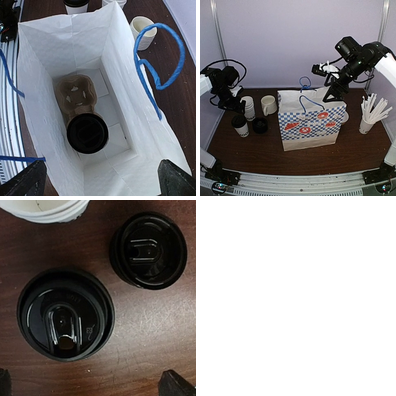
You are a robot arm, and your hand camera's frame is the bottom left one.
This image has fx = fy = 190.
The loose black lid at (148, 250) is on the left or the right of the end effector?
right
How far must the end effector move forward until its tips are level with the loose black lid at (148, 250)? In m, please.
0.152
